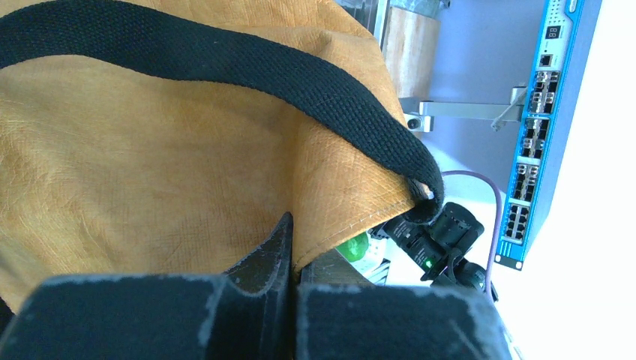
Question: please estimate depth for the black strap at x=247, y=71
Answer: 11.2 centimetres or so.

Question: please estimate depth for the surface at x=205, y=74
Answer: 11.3 centimetres or so.

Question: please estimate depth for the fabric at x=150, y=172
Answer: 16.0 centimetres or so.

